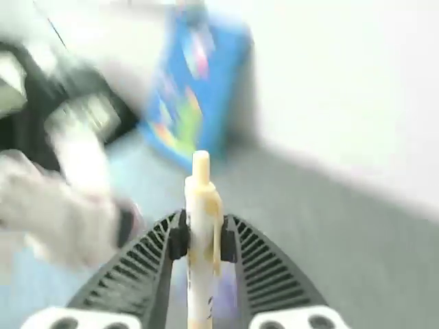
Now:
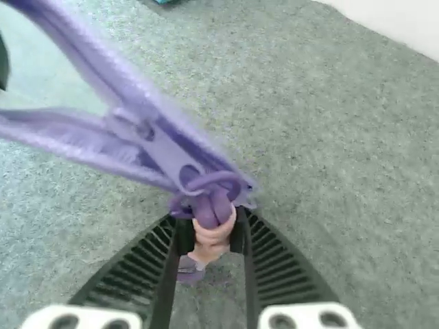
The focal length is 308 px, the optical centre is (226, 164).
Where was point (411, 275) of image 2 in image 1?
out of view
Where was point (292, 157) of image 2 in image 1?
hidden
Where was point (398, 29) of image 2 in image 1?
[362, 170]
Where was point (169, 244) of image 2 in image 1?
on the gripper
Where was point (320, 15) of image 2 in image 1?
[307, 164]
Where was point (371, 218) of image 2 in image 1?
[359, 317]
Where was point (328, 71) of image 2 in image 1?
[317, 206]
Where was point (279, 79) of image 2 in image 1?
[283, 215]
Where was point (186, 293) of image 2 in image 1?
out of view
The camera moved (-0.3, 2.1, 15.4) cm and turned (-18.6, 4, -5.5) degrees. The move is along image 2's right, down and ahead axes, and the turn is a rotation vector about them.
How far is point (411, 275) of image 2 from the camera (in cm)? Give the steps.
In image 1: out of view, so can't triangulate
Depth by eye ~ 22.8 cm
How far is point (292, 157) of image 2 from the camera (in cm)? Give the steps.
In image 1: hidden, so can't triangulate
Depth by eye ~ 28.6 cm
